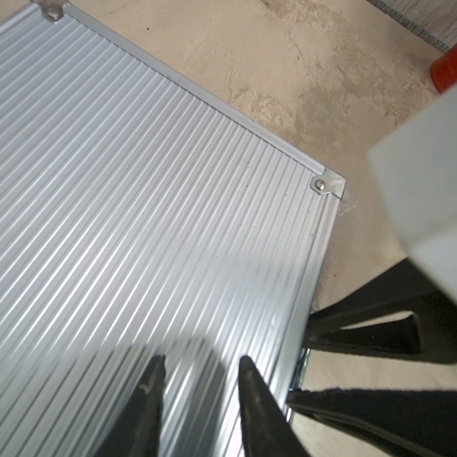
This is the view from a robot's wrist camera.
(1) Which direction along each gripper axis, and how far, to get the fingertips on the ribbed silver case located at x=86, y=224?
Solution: left by 2.0 in, up by 1.5 in and forward by 1.4 in
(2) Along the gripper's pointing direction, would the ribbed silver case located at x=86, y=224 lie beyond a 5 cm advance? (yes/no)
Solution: no
